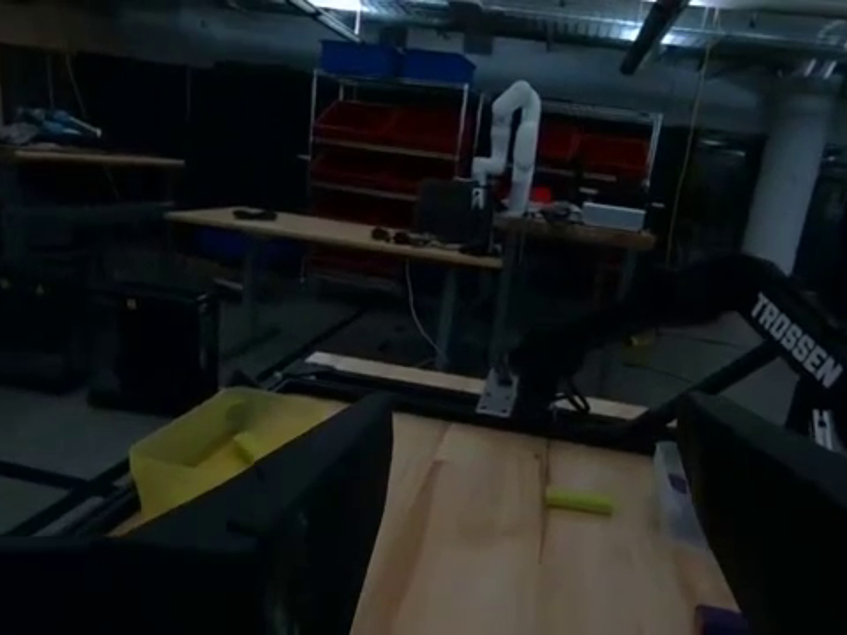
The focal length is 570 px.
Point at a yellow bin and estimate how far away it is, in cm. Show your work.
Position in the image: (207, 447)
Edges: (136, 489), (291, 395)
Size in the image = √((291 − 136)² + (489 − 395)²) = 181 px
Real size ≈ 19.5 cm
Distance from the camera = focal length × real size ÷ size in the image = 570 × 19.5 ÷ 181 = 61.4 cm
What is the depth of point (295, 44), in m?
4.228
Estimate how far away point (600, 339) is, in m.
0.661
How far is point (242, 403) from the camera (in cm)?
68.8
